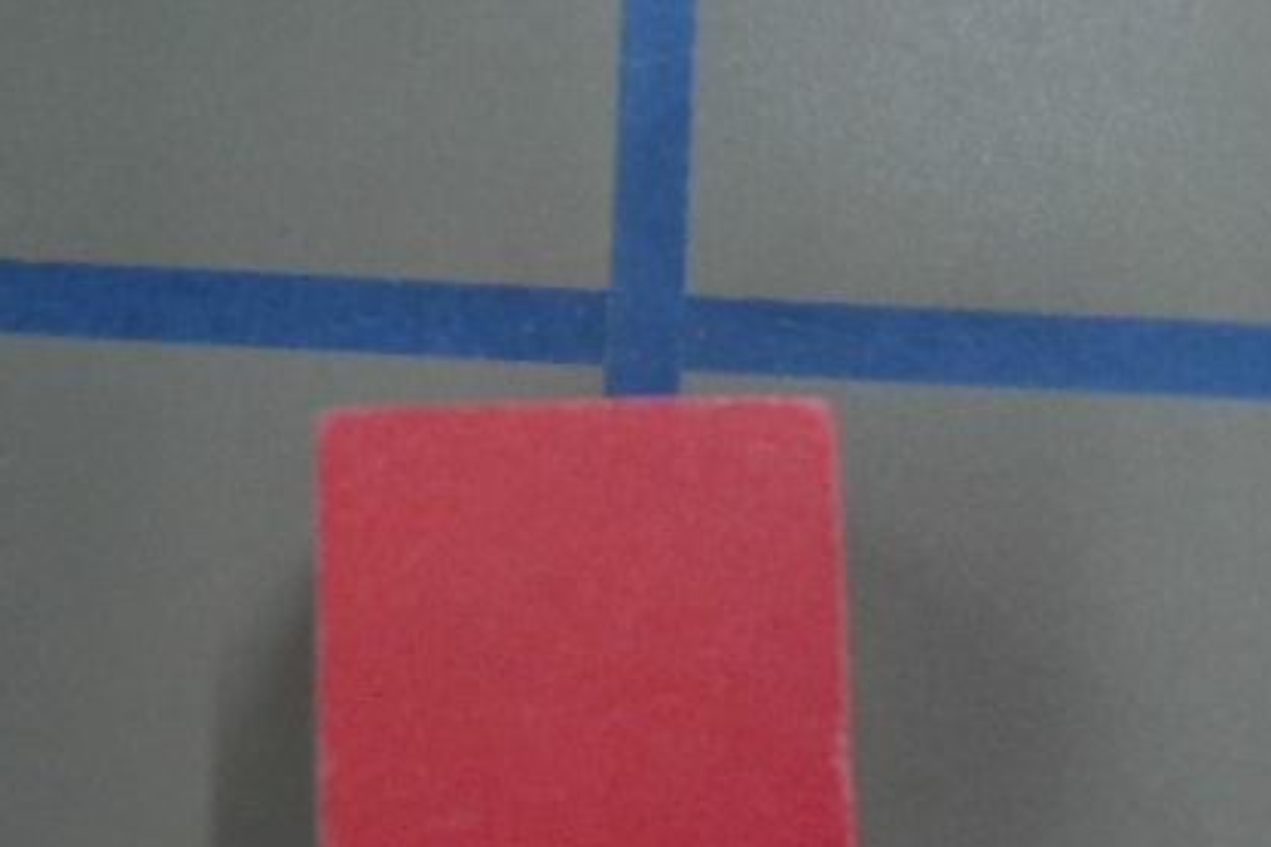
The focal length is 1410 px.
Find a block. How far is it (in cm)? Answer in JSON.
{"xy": [582, 597], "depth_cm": 13.4}
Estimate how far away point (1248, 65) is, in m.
0.185
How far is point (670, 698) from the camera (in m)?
0.133
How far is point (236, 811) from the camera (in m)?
0.184
